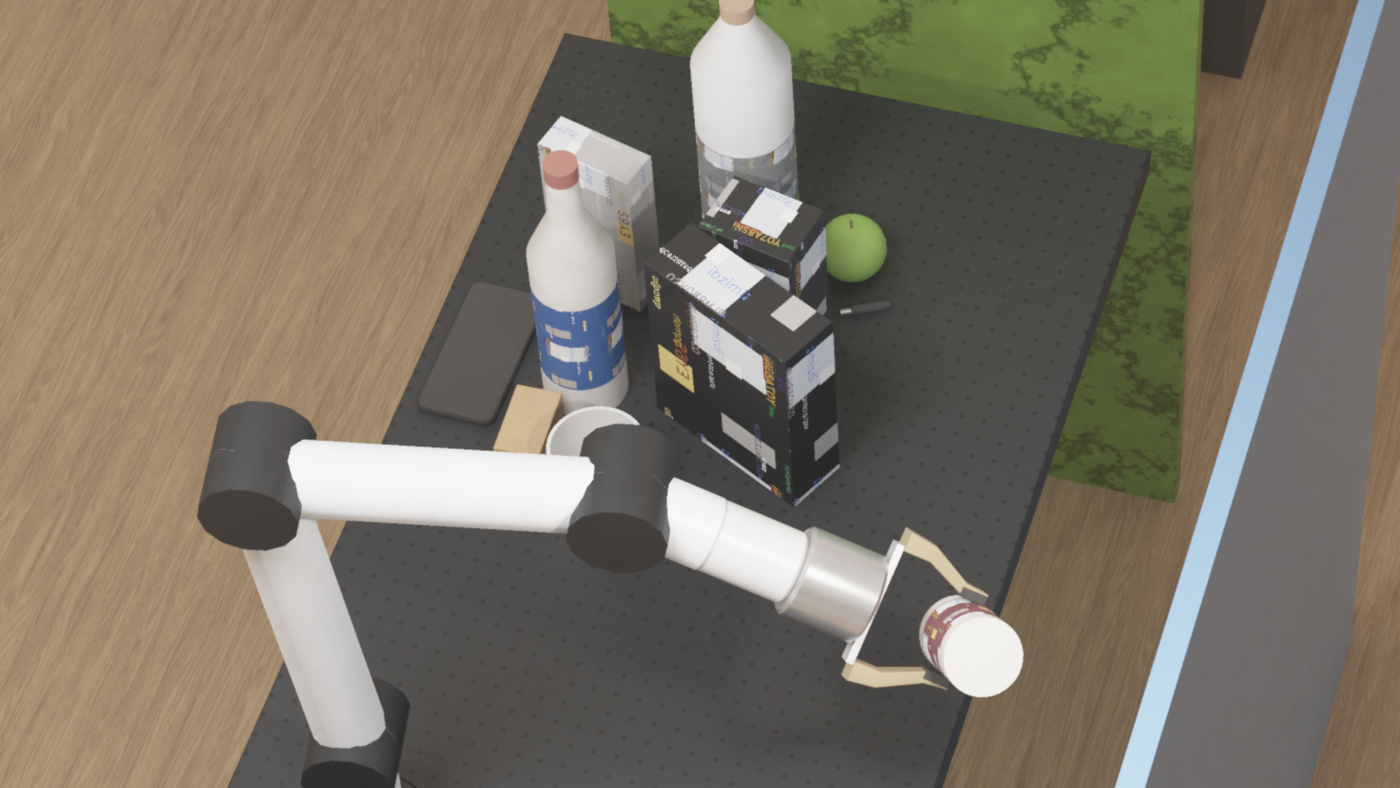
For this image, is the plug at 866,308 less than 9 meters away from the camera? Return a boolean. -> true
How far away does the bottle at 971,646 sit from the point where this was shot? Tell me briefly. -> 3.37 meters from the camera.
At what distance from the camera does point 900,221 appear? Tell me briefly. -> Point 900,221 sits about 4.16 meters away.
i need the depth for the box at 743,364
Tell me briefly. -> Roughly 3.86 meters.
